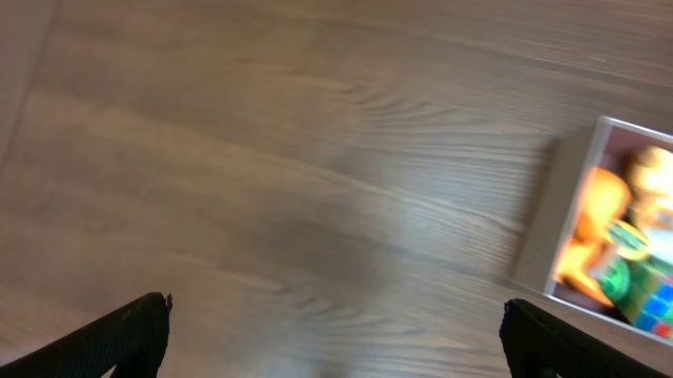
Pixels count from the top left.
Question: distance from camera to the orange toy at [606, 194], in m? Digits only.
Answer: 0.360

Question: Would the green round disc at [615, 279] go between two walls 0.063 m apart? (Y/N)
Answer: Y

